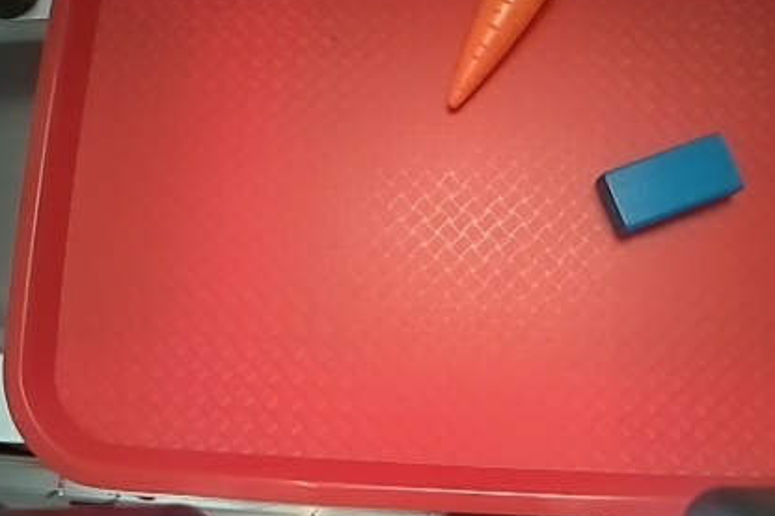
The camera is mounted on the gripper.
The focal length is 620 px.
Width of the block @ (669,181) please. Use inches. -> 1.2 in
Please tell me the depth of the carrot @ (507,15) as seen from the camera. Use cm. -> 30.9 cm
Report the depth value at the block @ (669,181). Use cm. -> 30.1 cm
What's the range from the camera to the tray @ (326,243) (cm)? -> 31.5 cm
